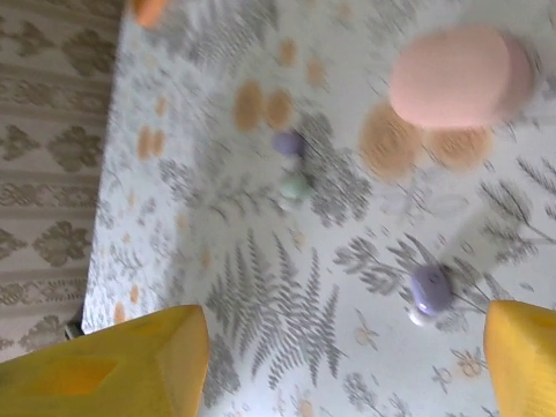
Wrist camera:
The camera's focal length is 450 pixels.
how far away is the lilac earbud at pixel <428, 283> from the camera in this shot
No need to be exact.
Around 20 cm
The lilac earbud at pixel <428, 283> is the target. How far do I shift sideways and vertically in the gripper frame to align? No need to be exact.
4 cm right; 6 cm down
